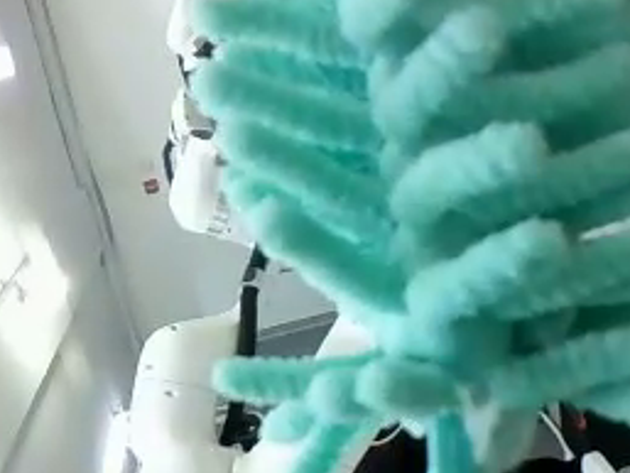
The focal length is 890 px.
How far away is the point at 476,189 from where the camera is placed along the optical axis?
0.343 ft

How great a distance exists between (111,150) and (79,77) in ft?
1.80

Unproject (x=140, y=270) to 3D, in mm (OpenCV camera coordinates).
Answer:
(-1235, 231, 6230)

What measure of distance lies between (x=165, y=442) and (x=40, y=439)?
120.88 inches

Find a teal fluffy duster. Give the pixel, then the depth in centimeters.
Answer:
[435, 77], 10.5 centimeters

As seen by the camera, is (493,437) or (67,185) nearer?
(493,437)

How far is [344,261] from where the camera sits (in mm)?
117

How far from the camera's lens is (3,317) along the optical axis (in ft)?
12.43

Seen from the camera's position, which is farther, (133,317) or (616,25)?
(133,317)

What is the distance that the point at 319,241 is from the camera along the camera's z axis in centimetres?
11.9

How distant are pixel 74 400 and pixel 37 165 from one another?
135.5 centimetres

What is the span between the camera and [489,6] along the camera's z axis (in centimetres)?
10.4

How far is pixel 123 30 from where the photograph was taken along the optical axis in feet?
18.87

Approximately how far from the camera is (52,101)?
5.47 metres

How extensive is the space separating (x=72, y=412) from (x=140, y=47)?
2593 millimetres

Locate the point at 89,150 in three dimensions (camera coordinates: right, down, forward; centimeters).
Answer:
(-153.1, -59.9, 592.5)

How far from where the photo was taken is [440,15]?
0.349 feet

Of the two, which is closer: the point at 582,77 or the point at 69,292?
the point at 582,77
